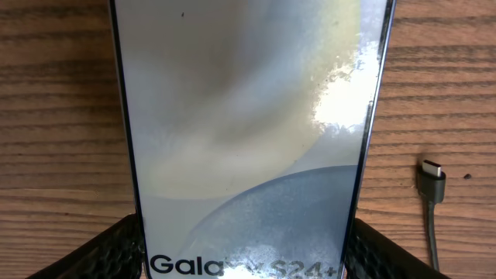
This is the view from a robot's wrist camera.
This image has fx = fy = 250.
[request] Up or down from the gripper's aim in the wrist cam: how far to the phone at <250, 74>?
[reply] In the wrist view, the vertical jog that puts the tool tip in line with the phone at <250, 74> is 5.8 centimetres up.
